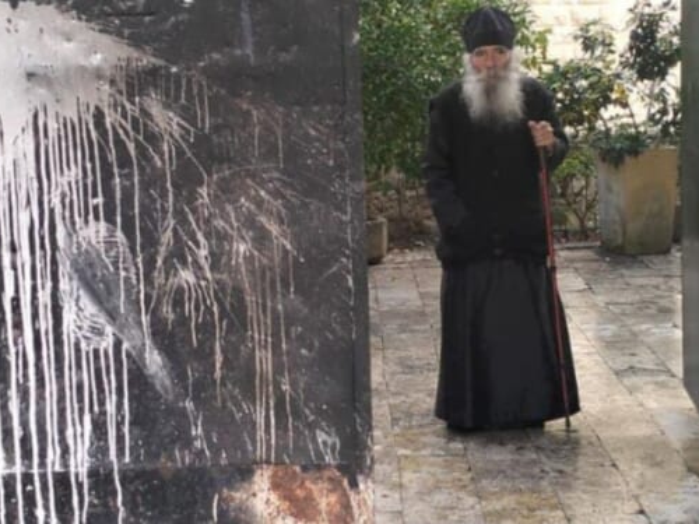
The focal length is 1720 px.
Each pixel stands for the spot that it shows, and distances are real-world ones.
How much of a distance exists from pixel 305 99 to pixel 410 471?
2.50 m

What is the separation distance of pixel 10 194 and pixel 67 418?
0.63m

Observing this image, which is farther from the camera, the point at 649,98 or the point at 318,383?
the point at 649,98

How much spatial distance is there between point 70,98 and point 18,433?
0.94 meters

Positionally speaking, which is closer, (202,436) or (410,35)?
(202,436)

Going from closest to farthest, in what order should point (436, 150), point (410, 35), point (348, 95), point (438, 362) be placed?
point (348, 95), point (436, 150), point (438, 362), point (410, 35)

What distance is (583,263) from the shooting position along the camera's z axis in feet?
39.7

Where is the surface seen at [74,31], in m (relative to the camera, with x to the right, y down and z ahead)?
(-0.73, -0.61, 4.62)

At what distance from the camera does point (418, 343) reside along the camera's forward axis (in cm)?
945

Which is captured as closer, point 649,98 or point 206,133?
point 206,133

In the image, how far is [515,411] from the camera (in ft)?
24.0

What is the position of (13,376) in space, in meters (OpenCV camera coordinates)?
(-0.92, 0.31, 4.76)

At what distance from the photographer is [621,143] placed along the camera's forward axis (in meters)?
12.0

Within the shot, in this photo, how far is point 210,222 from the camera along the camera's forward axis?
4.68m

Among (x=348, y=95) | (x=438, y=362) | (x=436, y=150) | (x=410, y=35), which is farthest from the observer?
(x=410, y=35)

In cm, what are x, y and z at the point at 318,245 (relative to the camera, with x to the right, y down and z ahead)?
(-8, -5, 466)

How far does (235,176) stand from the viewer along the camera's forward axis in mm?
4653

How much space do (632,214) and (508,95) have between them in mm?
5087

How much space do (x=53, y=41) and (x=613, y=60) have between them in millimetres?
8503

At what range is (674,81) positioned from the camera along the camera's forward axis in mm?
12370

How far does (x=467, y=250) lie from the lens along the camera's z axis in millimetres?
7322

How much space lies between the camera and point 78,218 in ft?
15.4

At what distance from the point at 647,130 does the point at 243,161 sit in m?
7.91
